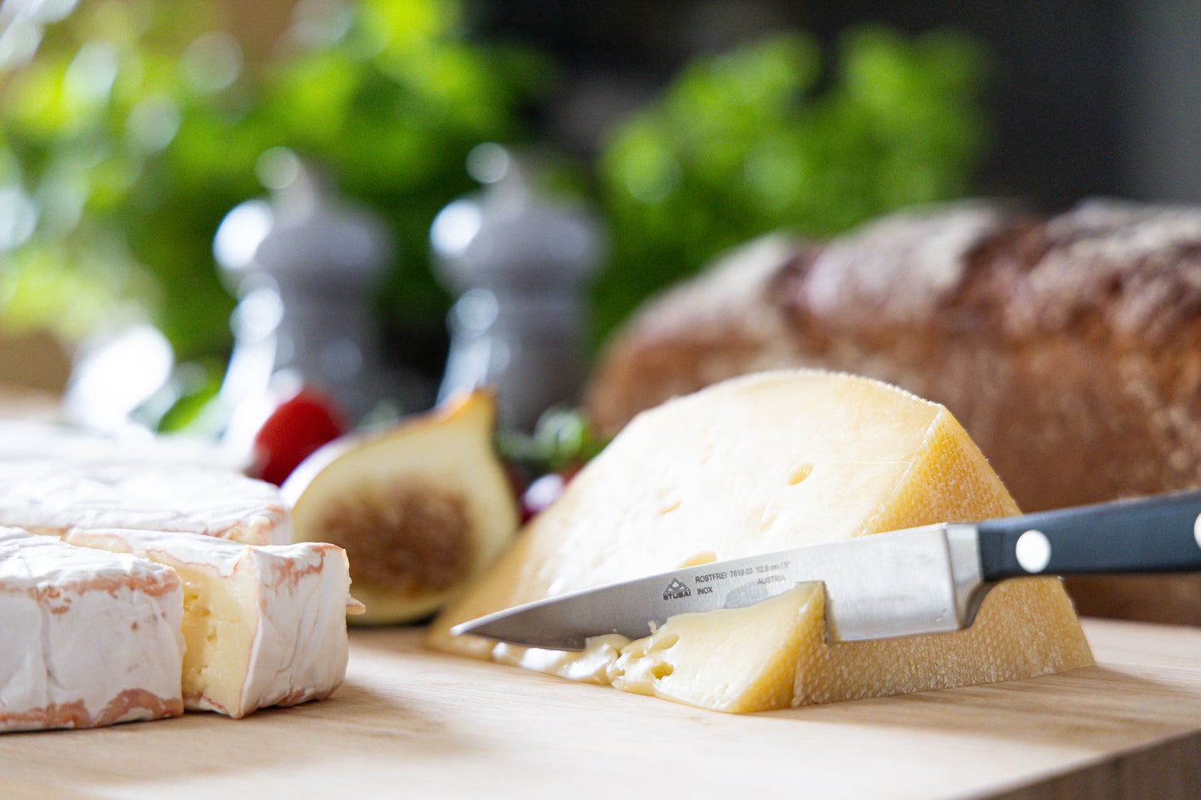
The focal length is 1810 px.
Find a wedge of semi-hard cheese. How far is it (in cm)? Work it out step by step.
Position in the image: (772, 505)
Endpoints: (445, 611), (1060, 586)
Size in the image = sqrt((1060 - 445)^2 + (611 - 586)^2) = 616 px
Real size: about 12.7 cm
Distance = focal length * real size / size in the image = 1810 * 12.7 / 616 = 37.3 cm
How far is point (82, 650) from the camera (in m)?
0.336
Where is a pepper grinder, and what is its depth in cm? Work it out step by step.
Position in the image: (302, 296)
Endpoints: (296, 156), (307, 385)
Size in the image = sqrt((307 - 296)^2 + (385 - 156)^2) = 229 px
Real size: about 8.0 cm
Distance = focal length * real size / size in the image = 1810 * 8.0 / 229 = 63.2 cm
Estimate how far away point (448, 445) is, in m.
0.457
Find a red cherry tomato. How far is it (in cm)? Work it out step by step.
Position in the image: (296, 434)
Endpoints: (256, 473), (329, 399)
Size in the image = sqrt((329 - 256)^2 + (473 - 399)^2) = 104 px
Real size: about 2.9 cm
Distance = focal length * real size / size in the image = 1810 * 2.9 / 104 = 50.5 cm
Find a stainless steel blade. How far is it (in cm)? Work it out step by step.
Position in the image: (844, 571)
Endpoints: (452, 628), (977, 571)
Size in the image = sqrt((977 - 452)^2 + (628 - 571)^2) = 528 px
Real size: about 10.2 cm
Distance = focal length * real size / size in the image = 1810 * 10.2 / 528 = 35.0 cm
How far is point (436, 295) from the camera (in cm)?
72.6
